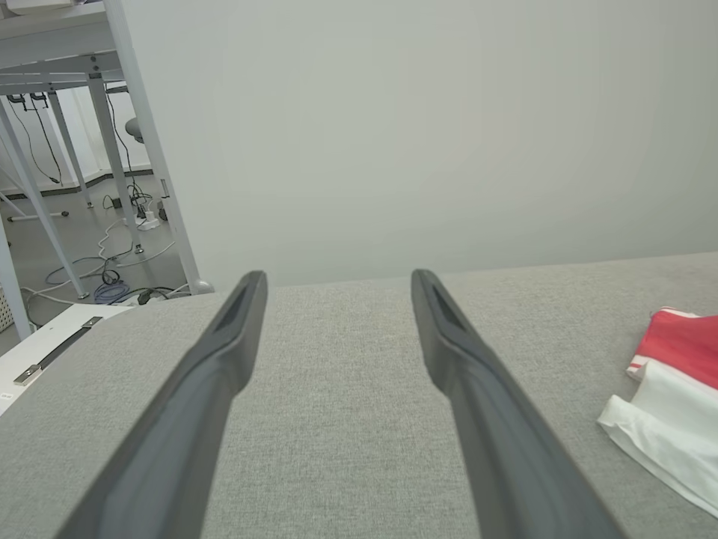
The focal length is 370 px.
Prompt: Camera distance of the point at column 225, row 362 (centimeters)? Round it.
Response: 7

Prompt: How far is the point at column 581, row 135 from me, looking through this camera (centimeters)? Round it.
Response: 61

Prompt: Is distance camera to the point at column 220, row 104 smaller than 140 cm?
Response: yes

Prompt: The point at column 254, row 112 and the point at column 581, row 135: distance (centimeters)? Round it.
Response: 53

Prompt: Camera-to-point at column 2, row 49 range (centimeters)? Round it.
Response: 62

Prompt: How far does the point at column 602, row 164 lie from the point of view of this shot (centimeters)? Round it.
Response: 63

